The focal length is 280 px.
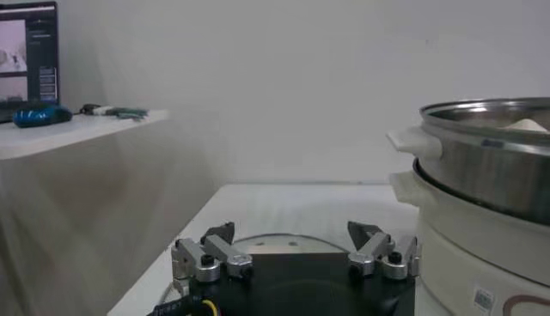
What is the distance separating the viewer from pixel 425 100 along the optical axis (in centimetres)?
63.8

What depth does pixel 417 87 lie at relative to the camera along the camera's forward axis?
2.079 feet

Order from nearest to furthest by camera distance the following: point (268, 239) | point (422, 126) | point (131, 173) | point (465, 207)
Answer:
1. point (465, 207)
2. point (422, 126)
3. point (268, 239)
4. point (131, 173)

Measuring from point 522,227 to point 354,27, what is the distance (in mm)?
527

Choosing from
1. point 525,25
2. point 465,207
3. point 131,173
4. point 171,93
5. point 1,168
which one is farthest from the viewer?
point 1,168

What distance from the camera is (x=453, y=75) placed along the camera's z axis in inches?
24.20

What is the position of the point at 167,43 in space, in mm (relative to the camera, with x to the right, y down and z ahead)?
(-269, -297, 702)

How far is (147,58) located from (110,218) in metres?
0.504

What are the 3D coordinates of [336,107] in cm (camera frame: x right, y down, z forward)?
(14.6, -13.1, 67.6)

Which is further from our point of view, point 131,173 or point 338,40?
point 131,173

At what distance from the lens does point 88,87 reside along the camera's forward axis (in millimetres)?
772

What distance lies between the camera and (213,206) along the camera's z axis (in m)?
0.639

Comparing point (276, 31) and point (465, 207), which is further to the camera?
point (276, 31)

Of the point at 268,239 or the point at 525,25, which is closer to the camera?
the point at 268,239

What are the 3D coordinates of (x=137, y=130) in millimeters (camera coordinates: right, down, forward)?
(-382, -90, 782)

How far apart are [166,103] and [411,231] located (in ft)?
2.117

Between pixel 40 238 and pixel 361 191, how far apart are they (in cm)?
105.9

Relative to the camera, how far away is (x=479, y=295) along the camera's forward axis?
26.8 cm

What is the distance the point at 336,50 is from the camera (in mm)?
641

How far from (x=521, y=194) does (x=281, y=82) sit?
21.15 inches

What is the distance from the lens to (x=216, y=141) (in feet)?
2.465

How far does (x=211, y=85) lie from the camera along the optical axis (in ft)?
2.338

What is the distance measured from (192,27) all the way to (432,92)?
579mm
